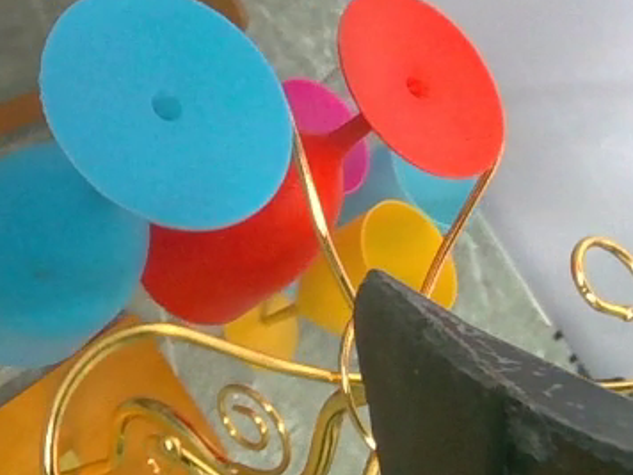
[INFO] distance from camera to pixel [226, 463]: 339 millimetres
[INFO] closer: pixel [72, 127] or pixel [422, 258]: pixel [72, 127]
[INFO] pixel [155, 191] depth: 190 millimetres
[INFO] depth at pixel [203, 193]: 199 millimetres
[INFO] pixel [358, 463] z distance from camera: 643 millimetres
[INFO] depth at pixel [534, 93]: 828 millimetres
